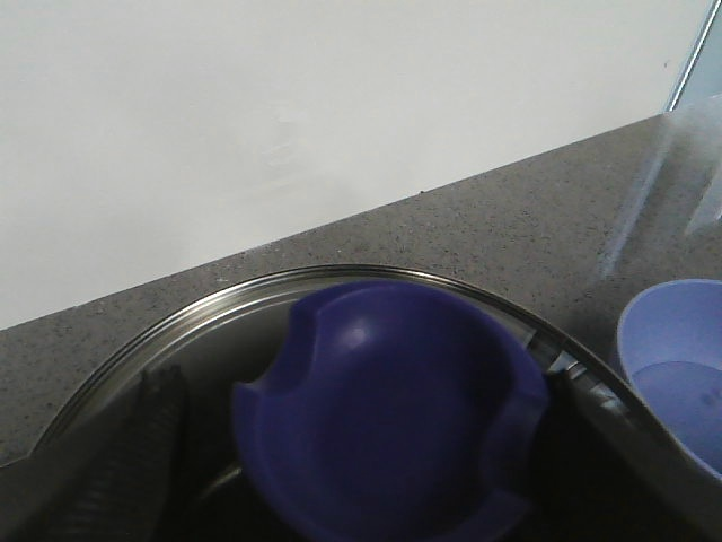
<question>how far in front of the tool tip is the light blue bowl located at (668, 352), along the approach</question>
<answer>8in</answer>
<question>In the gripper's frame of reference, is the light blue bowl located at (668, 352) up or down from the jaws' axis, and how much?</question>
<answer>down by 4in</answer>
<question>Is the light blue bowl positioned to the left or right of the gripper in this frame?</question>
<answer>right</answer>
